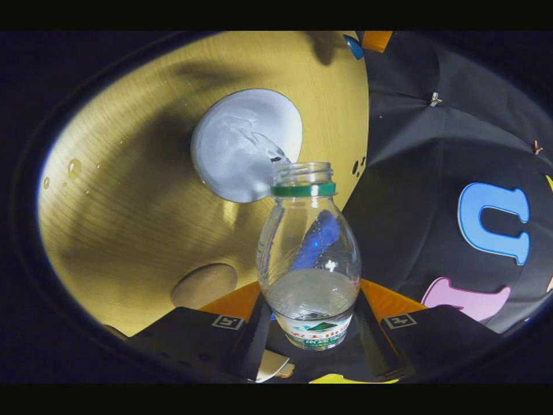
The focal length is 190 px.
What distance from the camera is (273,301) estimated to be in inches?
3.81

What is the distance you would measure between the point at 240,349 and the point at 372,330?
6.3 centimetres

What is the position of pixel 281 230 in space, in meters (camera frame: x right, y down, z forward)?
(0.003, 0.012, 0.093)

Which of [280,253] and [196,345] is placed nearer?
[196,345]

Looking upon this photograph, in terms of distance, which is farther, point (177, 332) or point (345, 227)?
point (345, 227)

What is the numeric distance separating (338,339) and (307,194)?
0.403 feet

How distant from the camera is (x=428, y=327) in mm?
45

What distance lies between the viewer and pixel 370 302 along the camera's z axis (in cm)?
8.5

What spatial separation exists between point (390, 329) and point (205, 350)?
78mm

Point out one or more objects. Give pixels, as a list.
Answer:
- round brown coaster [204,285]
- water bottle [308,254]
- white-lined teacup [245,144]
- table [132,230]

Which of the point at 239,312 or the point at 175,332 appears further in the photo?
the point at 239,312

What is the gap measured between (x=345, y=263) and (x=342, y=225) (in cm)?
2.3

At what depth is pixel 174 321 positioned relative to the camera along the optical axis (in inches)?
2.59

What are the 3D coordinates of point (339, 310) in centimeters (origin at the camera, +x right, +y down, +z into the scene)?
(3.4, 6.7, 8.9)

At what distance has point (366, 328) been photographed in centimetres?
7.1

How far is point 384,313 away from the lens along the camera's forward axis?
71 millimetres

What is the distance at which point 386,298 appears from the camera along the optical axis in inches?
3.38

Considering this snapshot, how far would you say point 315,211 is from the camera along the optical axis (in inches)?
3.54
